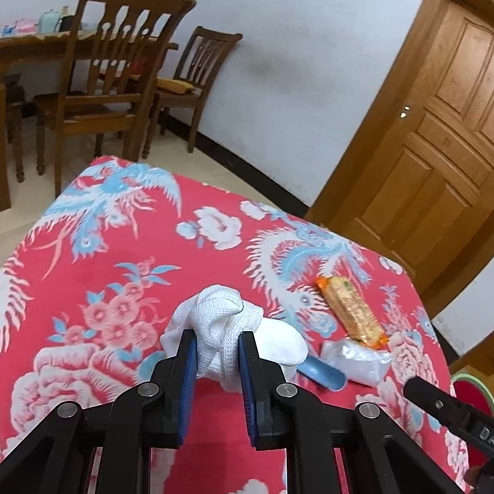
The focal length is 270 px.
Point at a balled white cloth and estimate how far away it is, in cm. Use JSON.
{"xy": [218, 313], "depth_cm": 12.2}
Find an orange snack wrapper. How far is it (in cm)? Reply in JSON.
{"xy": [339, 292], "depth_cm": 27.2}
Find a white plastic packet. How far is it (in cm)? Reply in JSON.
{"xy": [365, 366], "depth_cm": 19.9}
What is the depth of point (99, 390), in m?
0.147
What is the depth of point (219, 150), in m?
1.730
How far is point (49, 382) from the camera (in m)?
0.137
